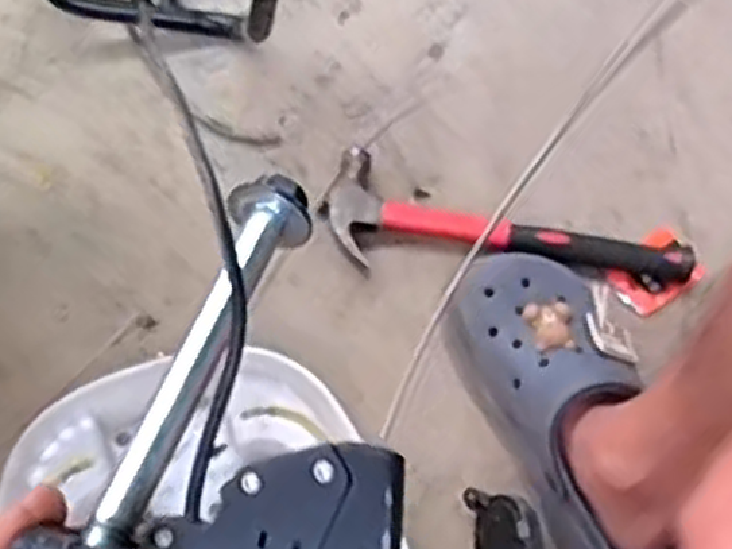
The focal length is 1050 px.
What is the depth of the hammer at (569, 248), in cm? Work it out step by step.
Opposite edges: (335, 175), (686, 282)
Actual size across the view ≈ 28.1 cm
Size in the image = sqrt((686 - 335)^2 + (282 - 175)^2) = 367 px
Distance from the camera = focal length * actual size / size in the image = 1050 * 28.1 / 367 = 80.4 cm
